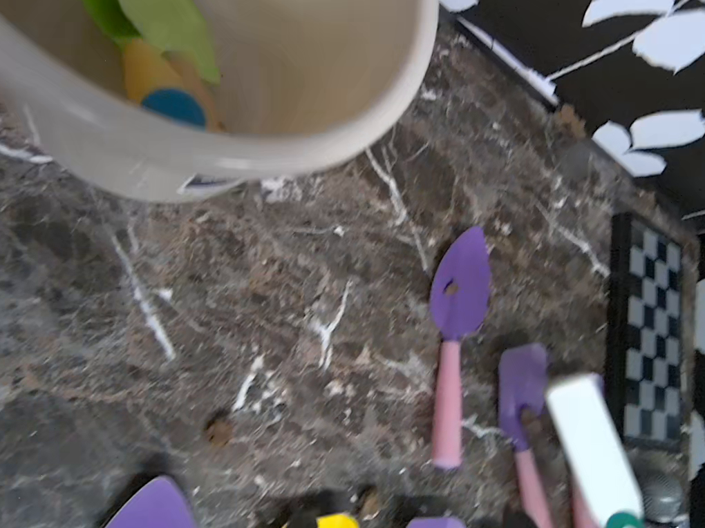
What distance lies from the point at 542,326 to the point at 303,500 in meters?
0.316

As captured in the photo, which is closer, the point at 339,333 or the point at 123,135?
the point at 123,135

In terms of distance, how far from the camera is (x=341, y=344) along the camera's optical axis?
0.388m

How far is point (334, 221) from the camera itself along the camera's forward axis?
39.8 centimetres

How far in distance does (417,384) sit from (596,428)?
16.4 centimetres

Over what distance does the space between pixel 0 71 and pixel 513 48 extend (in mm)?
536

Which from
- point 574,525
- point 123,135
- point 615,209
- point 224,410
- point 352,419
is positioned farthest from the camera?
point 615,209

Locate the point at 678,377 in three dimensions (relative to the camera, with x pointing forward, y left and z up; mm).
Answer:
(595, -451, -148)

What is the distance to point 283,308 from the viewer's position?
0.368 meters

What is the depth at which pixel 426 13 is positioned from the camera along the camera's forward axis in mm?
222

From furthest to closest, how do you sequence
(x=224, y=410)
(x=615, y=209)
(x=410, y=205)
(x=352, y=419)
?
(x=615, y=209)
(x=410, y=205)
(x=352, y=419)
(x=224, y=410)

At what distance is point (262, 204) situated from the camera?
0.369m

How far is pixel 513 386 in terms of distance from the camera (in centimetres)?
46.5

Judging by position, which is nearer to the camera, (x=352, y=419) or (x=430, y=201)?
(x=352, y=419)

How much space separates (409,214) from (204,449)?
24.9 cm

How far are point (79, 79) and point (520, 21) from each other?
0.496 metres

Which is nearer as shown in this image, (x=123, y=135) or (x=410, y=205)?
(x=123, y=135)

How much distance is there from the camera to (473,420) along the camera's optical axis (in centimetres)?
44.7

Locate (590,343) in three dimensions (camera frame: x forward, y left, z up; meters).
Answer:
(0.555, -0.301, -0.094)

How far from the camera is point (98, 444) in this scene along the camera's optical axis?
0.988 ft

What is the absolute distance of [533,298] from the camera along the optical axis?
20.11 inches

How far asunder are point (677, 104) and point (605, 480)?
0.474 metres

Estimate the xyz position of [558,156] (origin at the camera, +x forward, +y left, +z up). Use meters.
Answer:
(0.562, -0.260, 0.127)
